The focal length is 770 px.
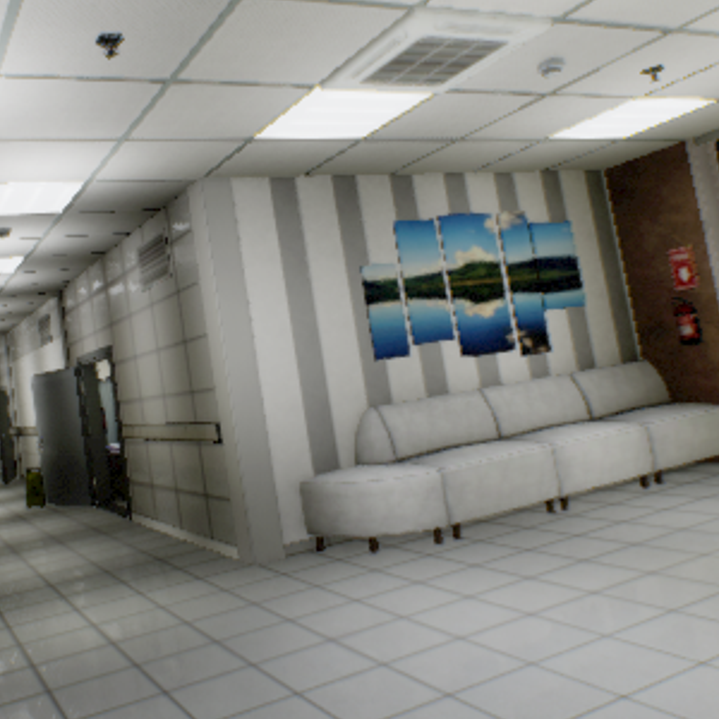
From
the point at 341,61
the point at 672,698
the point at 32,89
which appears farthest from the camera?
the point at 341,61

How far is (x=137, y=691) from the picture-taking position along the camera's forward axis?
399cm

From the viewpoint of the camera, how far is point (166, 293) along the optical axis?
746 cm

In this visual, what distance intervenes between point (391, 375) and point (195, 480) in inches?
84.4

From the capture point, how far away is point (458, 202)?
26.3ft

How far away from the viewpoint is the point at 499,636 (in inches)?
171

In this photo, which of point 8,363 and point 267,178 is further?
point 8,363

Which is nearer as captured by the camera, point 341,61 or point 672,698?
point 672,698

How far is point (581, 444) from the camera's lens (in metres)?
7.34

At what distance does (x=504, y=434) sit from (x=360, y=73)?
13.6 ft

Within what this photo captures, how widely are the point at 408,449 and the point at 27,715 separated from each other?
4.00 metres

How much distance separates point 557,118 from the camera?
6646 millimetres

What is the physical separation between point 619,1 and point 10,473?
51.5ft

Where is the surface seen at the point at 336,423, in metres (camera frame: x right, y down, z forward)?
(-0.25, 0.54, 7.00)

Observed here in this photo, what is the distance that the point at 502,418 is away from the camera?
770cm

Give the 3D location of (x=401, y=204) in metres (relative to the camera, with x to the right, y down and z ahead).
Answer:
(0.36, -1.54, 7.62)

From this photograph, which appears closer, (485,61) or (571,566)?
(485,61)

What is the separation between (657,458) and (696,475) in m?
0.57

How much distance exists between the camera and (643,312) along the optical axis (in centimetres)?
915

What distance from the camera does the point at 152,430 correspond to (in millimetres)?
8170

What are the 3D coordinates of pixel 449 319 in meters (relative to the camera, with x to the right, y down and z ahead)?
(0.81, -0.42, 7.78)

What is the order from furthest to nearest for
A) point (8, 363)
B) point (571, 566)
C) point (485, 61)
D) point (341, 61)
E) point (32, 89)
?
point (8, 363) → point (571, 566) → point (485, 61) → point (341, 61) → point (32, 89)

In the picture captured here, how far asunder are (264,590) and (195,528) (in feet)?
6.96
